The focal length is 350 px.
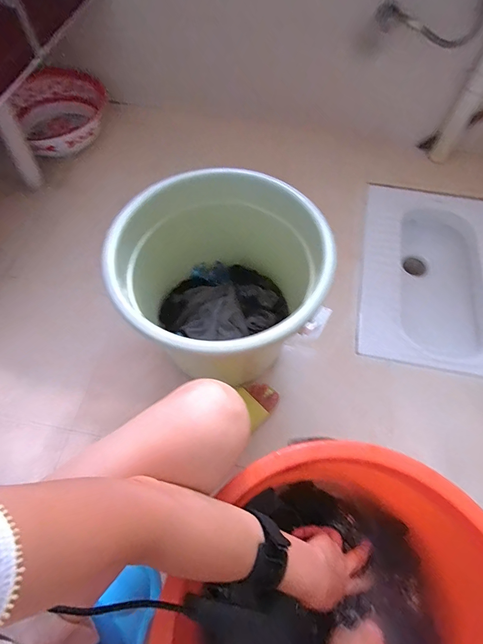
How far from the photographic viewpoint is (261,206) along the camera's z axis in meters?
0.71

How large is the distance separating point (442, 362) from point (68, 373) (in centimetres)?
86.3

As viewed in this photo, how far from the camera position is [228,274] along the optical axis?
0.80 meters

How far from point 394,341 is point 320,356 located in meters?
0.20

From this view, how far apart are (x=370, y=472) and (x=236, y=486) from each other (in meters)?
0.22

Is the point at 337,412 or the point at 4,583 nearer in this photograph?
the point at 4,583

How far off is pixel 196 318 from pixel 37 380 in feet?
1.32

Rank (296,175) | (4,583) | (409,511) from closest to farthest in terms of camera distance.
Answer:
(4,583)
(409,511)
(296,175)

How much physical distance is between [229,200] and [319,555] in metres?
0.59

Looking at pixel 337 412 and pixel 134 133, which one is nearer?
pixel 337 412

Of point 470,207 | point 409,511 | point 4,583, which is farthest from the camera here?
point 470,207

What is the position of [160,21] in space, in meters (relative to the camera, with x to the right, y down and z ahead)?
(-0.234, -0.870, 1.002)

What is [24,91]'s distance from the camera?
3.405 ft

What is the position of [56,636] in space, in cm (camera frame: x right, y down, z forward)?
(-18.7, 31.7, 34.9)

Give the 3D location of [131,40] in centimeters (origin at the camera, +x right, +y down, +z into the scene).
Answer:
(-36.3, -92.5, 114.0)

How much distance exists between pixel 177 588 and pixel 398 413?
1.894 ft

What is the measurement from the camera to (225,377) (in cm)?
74.0

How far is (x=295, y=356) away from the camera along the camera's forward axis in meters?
0.79

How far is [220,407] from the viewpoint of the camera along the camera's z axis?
29.9 centimetres

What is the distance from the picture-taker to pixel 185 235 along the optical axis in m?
0.72

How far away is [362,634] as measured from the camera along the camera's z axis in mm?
381

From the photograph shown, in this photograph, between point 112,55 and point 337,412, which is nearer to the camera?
point 337,412

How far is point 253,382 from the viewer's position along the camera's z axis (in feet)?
2.49
